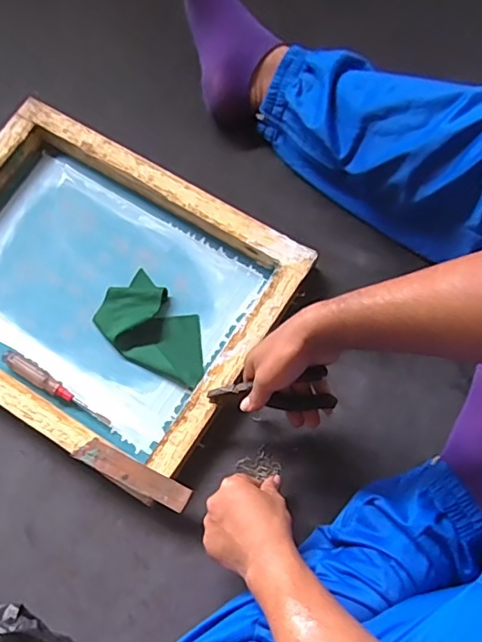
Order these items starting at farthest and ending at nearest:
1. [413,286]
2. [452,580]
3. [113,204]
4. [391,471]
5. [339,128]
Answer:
[113,204] > [339,128] > [391,471] > [452,580] > [413,286]

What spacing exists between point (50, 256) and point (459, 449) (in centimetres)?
57.2

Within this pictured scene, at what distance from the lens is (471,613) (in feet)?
1.43

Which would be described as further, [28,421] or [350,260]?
[350,260]

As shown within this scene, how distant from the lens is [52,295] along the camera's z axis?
73.3 centimetres

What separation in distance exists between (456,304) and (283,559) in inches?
10.68

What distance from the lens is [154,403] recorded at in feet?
2.22

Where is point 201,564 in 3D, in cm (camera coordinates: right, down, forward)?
(-4.6, 28.5, 59.5)

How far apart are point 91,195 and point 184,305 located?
21.2 centimetres

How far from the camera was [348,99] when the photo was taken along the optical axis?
70.2cm

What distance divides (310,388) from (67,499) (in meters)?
0.33

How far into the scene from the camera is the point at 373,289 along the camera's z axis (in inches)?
19.01

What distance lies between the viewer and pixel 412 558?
0.53 m

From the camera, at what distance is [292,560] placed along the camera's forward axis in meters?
0.48

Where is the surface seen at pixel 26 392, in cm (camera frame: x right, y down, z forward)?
(-26.6, 9.1, 65.8)

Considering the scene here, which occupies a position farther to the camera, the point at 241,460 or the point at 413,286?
the point at 241,460

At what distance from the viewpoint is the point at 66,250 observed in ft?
2.47

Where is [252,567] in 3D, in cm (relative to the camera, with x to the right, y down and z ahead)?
(1.1, 23.5, 48.5)

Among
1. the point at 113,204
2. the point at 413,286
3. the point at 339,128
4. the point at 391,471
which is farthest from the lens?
the point at 113,204

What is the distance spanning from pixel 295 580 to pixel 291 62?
24.53 inches

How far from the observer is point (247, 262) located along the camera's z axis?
2.411ft

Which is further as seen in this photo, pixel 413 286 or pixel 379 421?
pixel 379 421

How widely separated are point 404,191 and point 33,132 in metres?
0.50
